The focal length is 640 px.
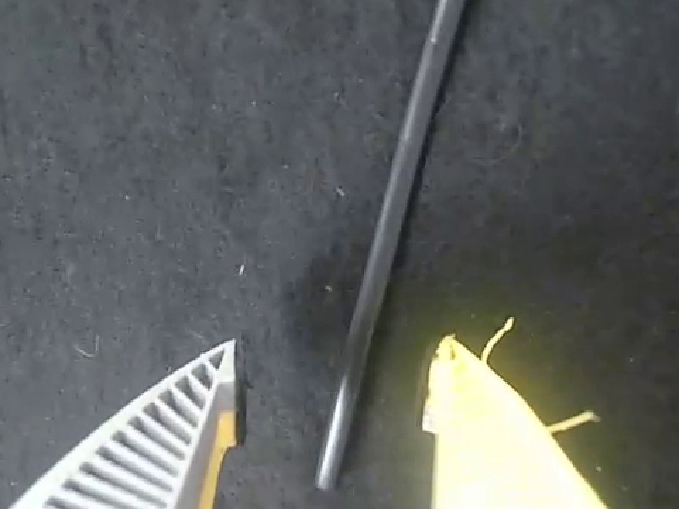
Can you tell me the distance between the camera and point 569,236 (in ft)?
0.398

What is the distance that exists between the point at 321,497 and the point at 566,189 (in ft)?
0.288

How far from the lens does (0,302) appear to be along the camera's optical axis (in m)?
0.175

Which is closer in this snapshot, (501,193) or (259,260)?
(501,193)

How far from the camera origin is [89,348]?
0.167 metres

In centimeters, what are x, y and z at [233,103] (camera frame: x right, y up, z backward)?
(-2.3, 3.3, -14.0)

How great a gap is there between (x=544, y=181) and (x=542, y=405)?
4.4cm

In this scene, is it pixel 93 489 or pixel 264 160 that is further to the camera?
pixel 264 160

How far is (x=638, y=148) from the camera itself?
11.5 centimetres

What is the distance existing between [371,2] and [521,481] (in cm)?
9.1

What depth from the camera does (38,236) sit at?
166mm

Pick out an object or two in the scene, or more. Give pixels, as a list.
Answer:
- black cable (387, 224)

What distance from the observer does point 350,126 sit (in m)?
0.132

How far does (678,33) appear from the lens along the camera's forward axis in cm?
11.0

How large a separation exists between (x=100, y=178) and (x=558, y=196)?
0.344 ft

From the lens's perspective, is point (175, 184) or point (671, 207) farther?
point (175, 184)

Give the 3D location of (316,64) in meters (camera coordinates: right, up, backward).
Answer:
(-0.005, 0.039, -0.133)

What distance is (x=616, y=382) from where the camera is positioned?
12.3cm
